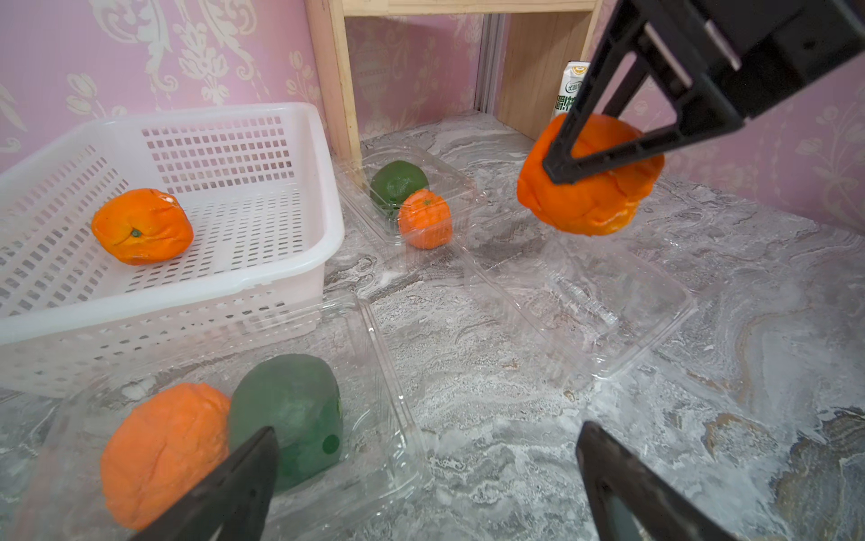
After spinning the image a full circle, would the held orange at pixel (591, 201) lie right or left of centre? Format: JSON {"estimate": "right"}
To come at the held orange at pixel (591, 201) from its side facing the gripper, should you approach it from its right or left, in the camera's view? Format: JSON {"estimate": "left"}
